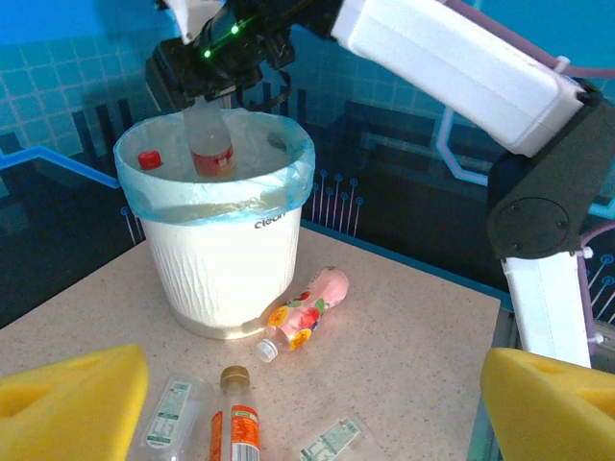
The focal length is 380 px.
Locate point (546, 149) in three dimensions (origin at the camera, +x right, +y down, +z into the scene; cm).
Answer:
(17.2, -5.8, 26.7)

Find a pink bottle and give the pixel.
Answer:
(307, 312)

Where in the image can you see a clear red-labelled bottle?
[212, 144]

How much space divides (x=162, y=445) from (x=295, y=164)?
0.361 metres

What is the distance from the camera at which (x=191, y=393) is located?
1.506 feet

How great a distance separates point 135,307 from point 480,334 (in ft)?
1.977

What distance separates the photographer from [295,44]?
0.715m

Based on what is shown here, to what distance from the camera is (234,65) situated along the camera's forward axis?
1.156 ft

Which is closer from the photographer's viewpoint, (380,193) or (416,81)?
(416,81)

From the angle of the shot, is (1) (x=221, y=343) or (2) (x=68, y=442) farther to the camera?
(1) (x=221, y=343)

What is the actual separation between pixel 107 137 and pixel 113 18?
0.644 ft

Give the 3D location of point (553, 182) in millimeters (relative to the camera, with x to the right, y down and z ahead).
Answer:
(179, -34, 269)

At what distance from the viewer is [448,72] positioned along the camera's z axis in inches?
10.90

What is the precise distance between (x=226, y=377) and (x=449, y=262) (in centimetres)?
50.4

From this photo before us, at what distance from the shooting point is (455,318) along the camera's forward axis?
66.5 cm

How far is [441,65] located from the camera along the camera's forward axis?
10.88 inches

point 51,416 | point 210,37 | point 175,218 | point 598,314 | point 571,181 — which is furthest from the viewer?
point 598,314

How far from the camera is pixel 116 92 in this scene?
0.658m

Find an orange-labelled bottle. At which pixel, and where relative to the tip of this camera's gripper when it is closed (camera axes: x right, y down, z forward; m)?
(238, 423), offset (-0.082, 0.193, 0.344)

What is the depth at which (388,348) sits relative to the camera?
0.608 meters
